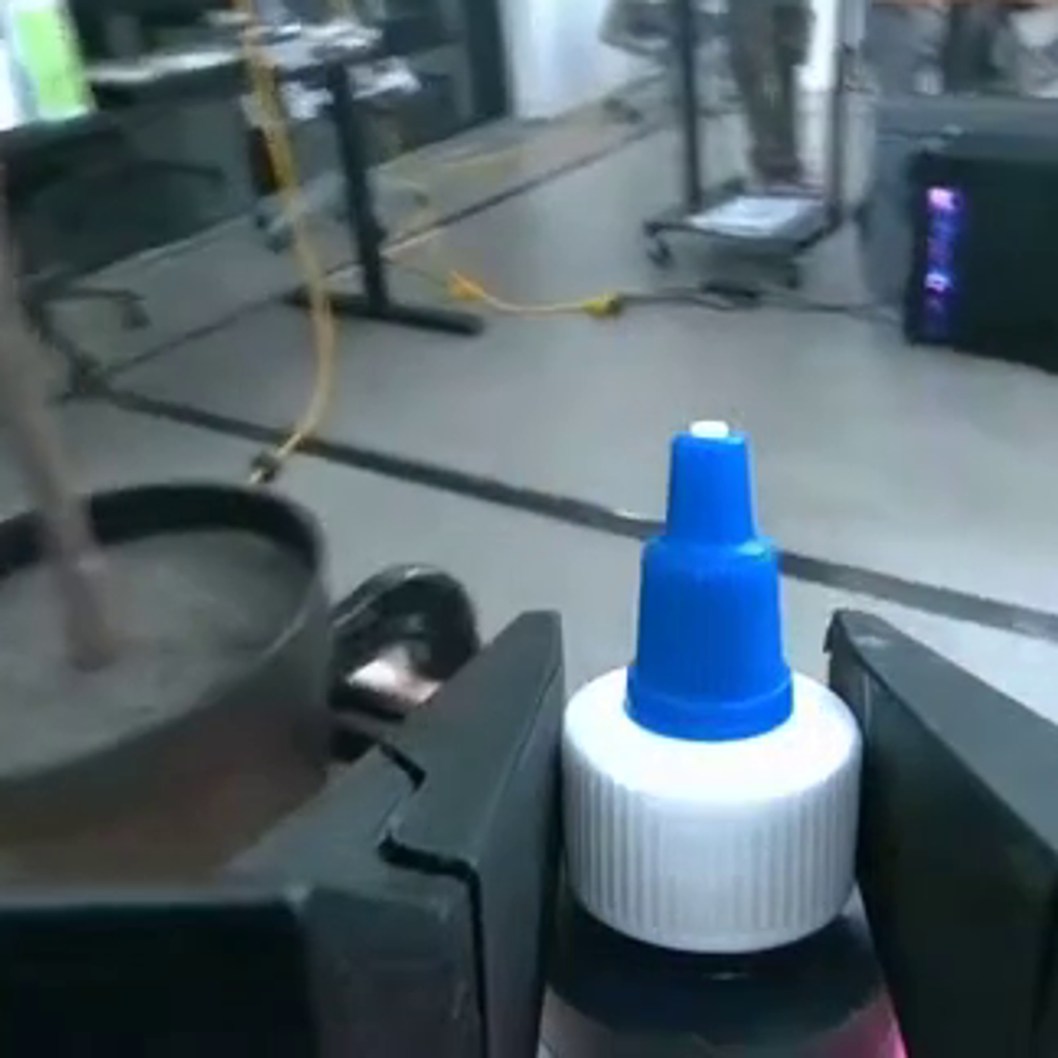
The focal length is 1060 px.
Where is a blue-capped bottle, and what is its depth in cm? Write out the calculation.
Location: (713, 746)
Edge pixels: (711, 422), (711, 951)
Span in pixels = 951 - 422 = 529 px
Physical span: about 4.4 cm
Distance from the camera = focal length * physical span / span in pixels = 1060 * 4.4 / 529 = 8.8 cm
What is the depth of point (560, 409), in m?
2.412
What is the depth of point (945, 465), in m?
2.083
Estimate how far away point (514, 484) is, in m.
2.127
